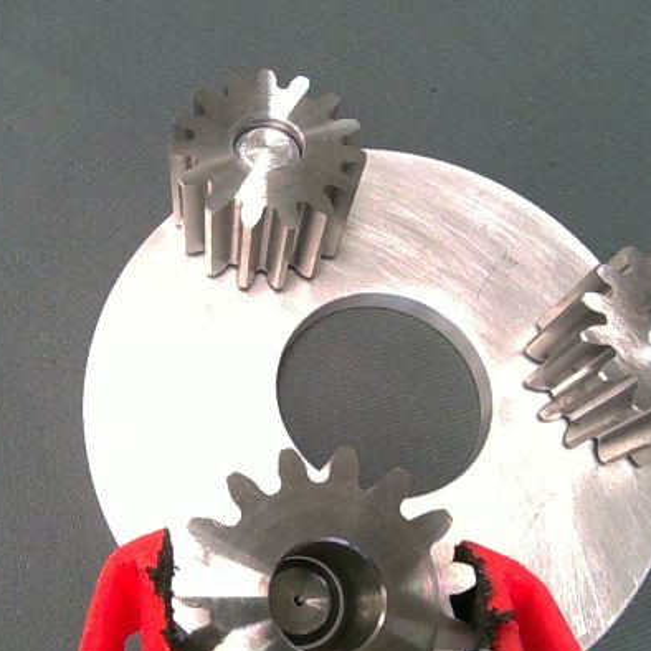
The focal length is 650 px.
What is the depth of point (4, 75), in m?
0.18
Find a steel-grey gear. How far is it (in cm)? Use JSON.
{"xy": [319, 595], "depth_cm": 9.1}
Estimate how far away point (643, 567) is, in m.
0.14
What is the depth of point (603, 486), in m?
0.14
